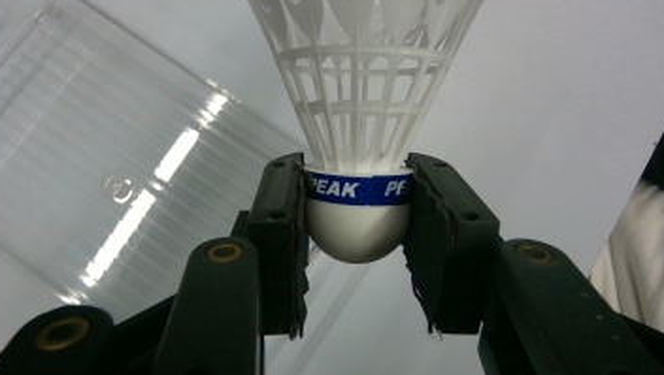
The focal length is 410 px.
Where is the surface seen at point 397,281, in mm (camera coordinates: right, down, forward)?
(42, 61, 271)

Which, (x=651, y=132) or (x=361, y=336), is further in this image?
(x=651, y=132)

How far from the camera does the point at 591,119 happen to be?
0.296 meters

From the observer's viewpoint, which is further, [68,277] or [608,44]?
[608,44]

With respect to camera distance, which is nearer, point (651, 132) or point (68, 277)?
point (68, 277)

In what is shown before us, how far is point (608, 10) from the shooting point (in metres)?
0.309

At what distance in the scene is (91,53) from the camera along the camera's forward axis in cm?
27.5

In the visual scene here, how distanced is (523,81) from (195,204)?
0.245 m

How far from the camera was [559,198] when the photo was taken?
28.6 centimetres

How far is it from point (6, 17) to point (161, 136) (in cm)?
14.1

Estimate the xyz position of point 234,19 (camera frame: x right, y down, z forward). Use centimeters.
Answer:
(-6.9, -12.0, 28.6)

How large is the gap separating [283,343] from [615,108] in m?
0.284

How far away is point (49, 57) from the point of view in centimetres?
27.2

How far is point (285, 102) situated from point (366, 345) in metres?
0.169

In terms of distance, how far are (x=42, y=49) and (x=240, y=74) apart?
0.455 ft

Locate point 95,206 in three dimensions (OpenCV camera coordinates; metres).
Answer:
(-0.156, 0.012, 0.263)

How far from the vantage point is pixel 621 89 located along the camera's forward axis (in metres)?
0.301

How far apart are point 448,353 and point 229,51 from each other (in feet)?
0.819

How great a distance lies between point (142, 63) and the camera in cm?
27.6

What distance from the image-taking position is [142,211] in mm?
265

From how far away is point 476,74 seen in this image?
0.963 feet
